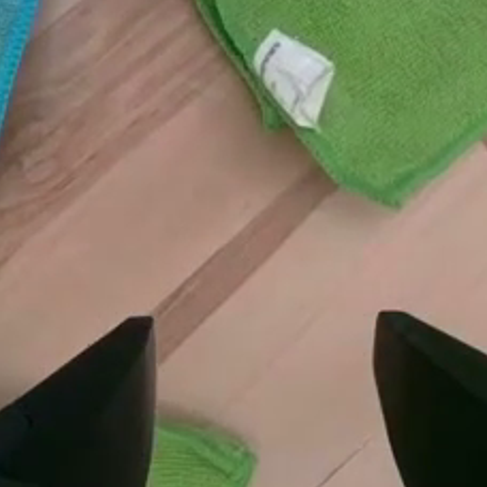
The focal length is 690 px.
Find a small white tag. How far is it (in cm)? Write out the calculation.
Pixel: (293, 69)
Opposite edges: (256, 62), (322, 95)
Apparent size = √((322 - 256)² + (95 - 62)²) = 74 px
True size ≈ 2.3 cm
Distance from the camera = focal length · true size / apparent size = 690 · 2.3 / 74 = 21.4 cm
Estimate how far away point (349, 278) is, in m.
0.243
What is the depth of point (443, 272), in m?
0.251
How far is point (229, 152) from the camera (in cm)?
23.0
